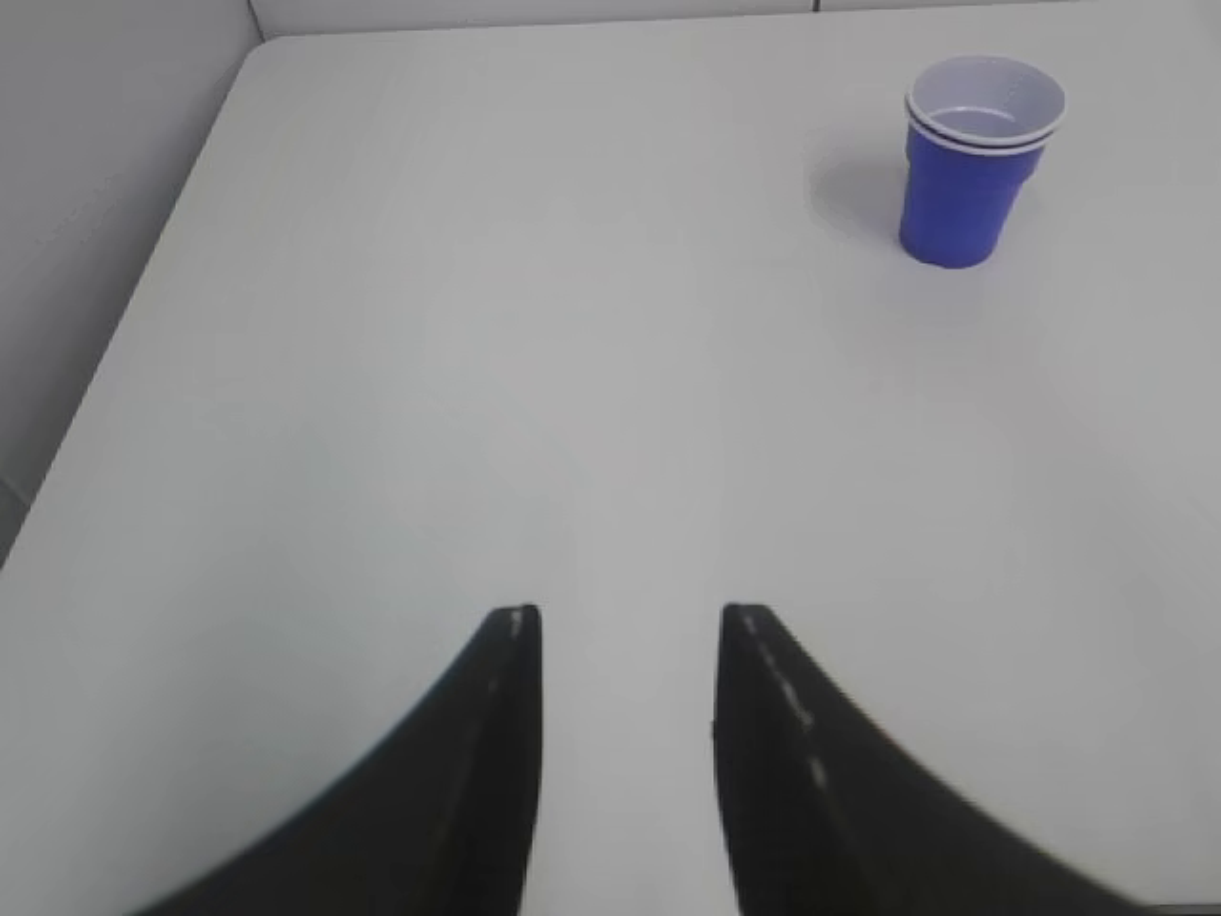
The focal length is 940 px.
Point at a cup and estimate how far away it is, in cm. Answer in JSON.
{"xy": [985, 115], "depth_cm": 48.3}
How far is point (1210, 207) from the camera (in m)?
0.516
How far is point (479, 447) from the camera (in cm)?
44.0
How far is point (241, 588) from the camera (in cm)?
39.9
